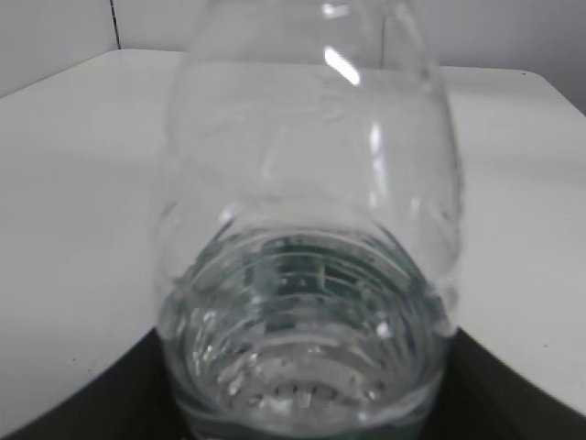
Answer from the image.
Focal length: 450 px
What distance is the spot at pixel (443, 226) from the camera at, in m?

0.286 m

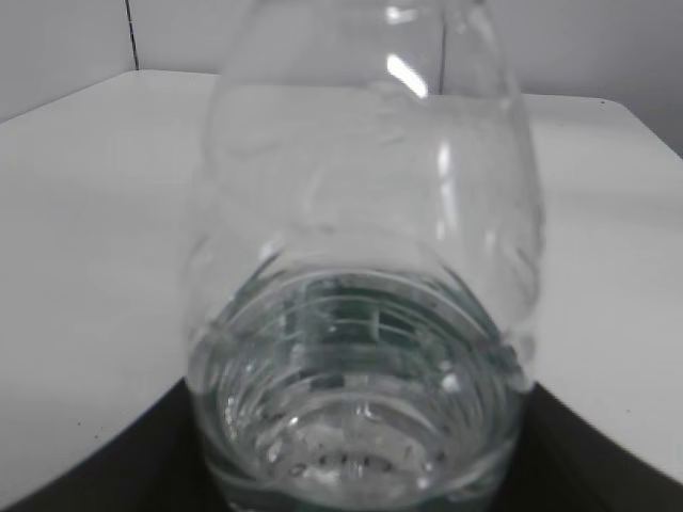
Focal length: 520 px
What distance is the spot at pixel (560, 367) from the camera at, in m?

0.225 m

